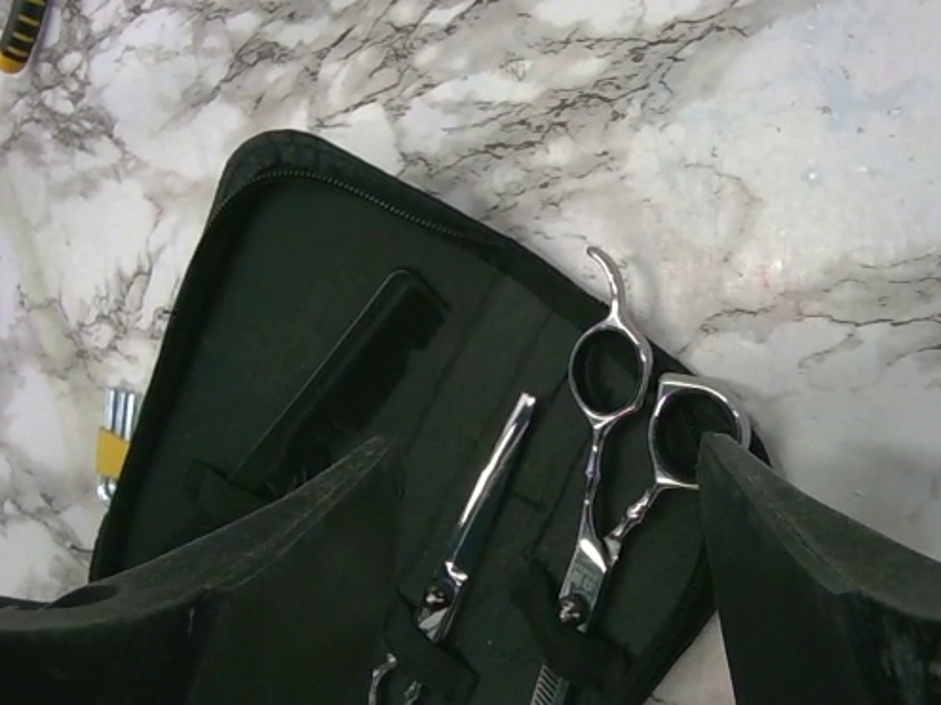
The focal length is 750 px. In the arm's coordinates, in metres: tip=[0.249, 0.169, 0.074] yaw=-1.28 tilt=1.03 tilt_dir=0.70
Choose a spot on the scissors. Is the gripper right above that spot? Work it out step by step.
Scissors: pixel (597, 553)
Where the gripper would land: (670, 434)
Offset right in the picture ≈ -0.021 m
Offset up in the picture ≈ -0.033 m
Picture right, in the arm's axes = (cos(yaw), sin(yaw)) = (cos(-1.28), sin(-1.28)) = (0.287, -0.958)
Picture up, in the arm's axes = (-sin(yaw), cos(yaw)) = (0.958, 0.287)
Move = offset right * picture right + offset up * picture up = -0.021 * (0.287, -0.958) + (-0.033) * (0.958, 0.287) = (-0.038, 0.011) m
Target = tip + move = (0.249, 0.169) + (-0.038, 0.011) = (0.211, 0.180) m
Distance to move = sqrt((-0.038)^2 + 0.011^2) = 0.040 m
Lined up (within 0.02 m)? 0.040 >= 0.02, so no
